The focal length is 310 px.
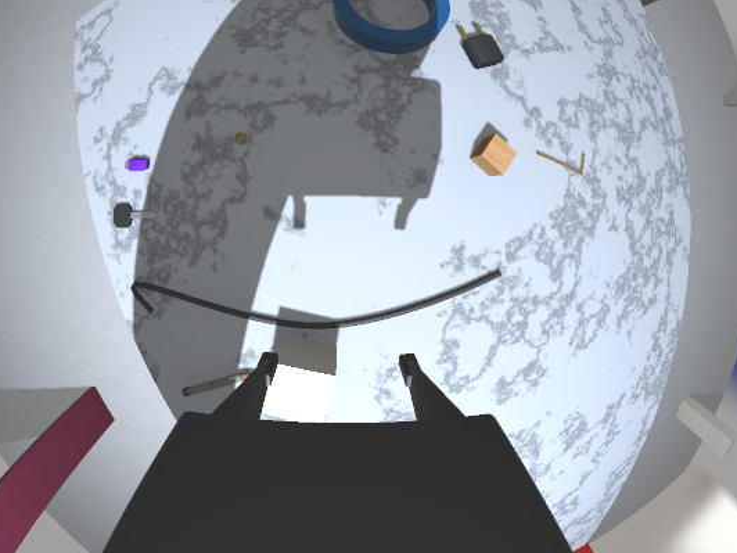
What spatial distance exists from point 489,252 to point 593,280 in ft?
0.503

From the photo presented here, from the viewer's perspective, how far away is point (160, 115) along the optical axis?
0.702 feet

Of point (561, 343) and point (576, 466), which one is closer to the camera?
point (561, 343)

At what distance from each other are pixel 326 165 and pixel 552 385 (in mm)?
361

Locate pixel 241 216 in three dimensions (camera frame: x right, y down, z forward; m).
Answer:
(-0.108, -0.052, 0.247)

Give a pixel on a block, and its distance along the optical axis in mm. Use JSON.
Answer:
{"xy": [301, 380], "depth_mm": 230}

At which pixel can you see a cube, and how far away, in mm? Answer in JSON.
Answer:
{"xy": [493, 155], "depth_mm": 229}

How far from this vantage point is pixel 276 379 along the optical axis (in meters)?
0.228

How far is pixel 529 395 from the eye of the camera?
12.86 inches

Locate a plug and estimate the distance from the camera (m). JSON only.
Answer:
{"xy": [137, 164], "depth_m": 0.216}

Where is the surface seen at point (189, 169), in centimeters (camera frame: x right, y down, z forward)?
(-15.7, -9.7, 23.1)

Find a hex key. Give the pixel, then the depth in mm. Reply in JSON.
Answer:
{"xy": [563, 164], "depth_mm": 258}

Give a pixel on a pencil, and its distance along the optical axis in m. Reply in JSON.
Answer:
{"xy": [215, 384], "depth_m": 0.274}

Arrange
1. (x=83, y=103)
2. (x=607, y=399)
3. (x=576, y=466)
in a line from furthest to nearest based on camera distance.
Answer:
(x=576, y=466), (x=607, y=399), (x=83, y=103)

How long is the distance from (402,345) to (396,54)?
0.270 metres

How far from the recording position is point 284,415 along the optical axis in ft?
0.780

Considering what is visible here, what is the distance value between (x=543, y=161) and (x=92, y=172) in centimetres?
45.8

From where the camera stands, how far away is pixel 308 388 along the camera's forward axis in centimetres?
23.3

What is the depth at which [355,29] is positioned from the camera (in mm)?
197

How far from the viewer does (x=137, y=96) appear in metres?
0.204

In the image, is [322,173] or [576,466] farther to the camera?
[576,466]

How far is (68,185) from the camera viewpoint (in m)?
0.855
